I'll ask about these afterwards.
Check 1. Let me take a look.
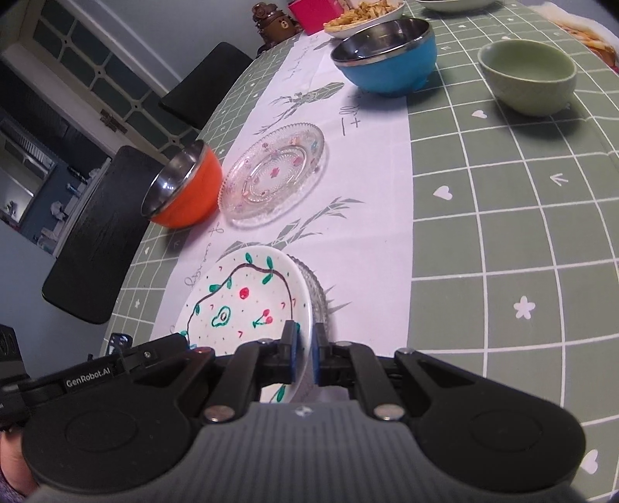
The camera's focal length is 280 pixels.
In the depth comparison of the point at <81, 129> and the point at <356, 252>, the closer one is the point at <356, 252>.
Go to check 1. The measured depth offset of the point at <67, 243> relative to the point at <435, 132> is 24.3 cm.
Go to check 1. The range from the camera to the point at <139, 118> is 148.0 cm.
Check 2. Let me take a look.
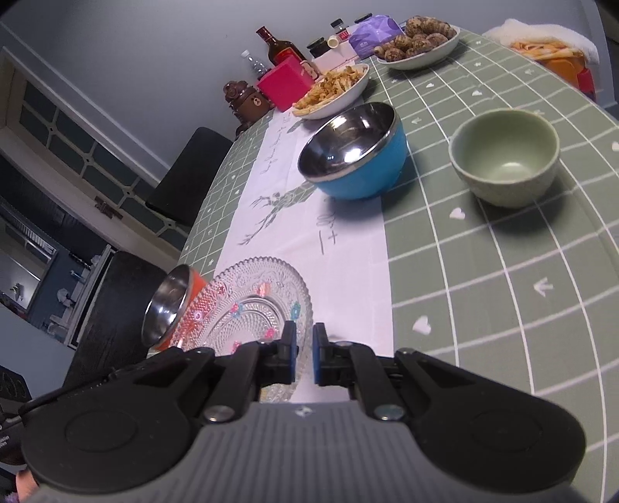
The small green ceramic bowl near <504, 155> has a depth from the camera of 20.9 cm.
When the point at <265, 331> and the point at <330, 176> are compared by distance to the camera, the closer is the point at <265, 331>.
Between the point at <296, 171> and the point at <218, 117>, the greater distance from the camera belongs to the point at <218, 117>.
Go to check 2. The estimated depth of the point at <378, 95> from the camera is 46.1 cm.
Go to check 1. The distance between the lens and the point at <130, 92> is 127.8 cm.
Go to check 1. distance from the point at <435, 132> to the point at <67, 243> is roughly 68.7 cm
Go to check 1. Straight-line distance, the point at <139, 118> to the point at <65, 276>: 150.2 cm.
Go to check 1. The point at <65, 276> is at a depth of 45.2 cm.
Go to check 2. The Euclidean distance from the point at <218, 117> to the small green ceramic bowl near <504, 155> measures 108.3 cm.
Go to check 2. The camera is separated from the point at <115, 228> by 174.2 cm.
